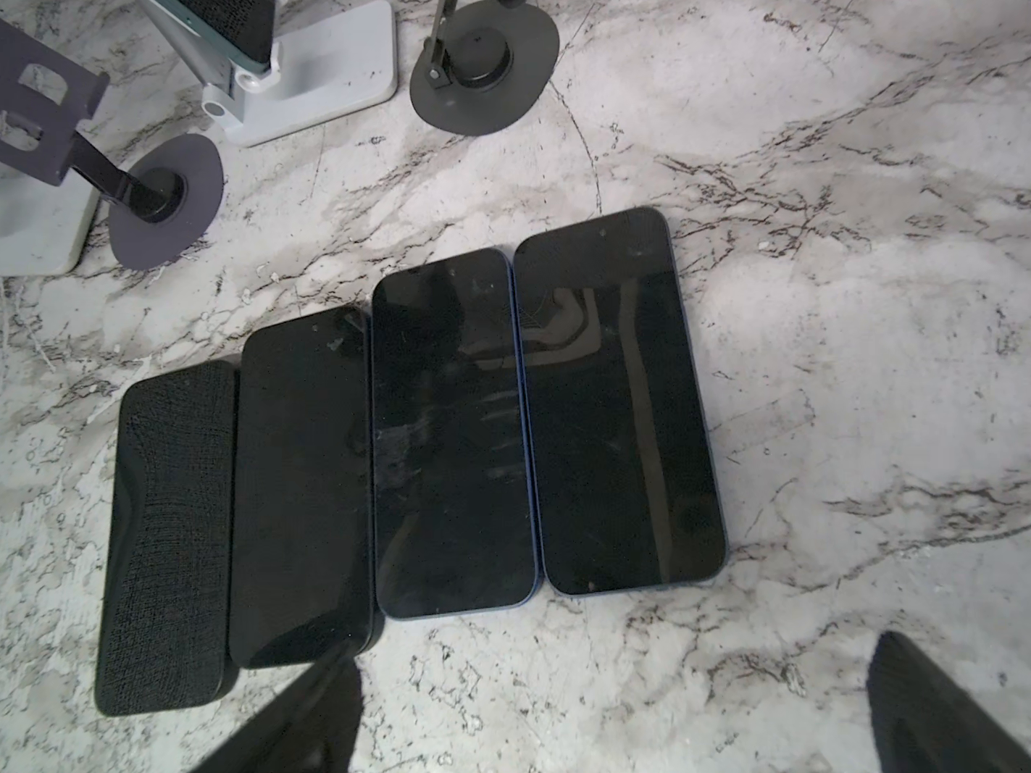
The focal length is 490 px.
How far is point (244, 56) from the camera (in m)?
0.24
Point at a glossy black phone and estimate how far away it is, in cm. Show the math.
Pixel: (618, 430)
Endpoints: (580, 224), (640, 587)
Apparent size = sqrt((640 - 580)**2 + (587 - 224)**2) = 368 px
True size ~ 14.4 cm
Depth = focal length * true size / apparent size = 490 * 14.4 / 368 = 19.2 cm
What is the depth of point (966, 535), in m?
0.17
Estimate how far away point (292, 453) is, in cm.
22.4
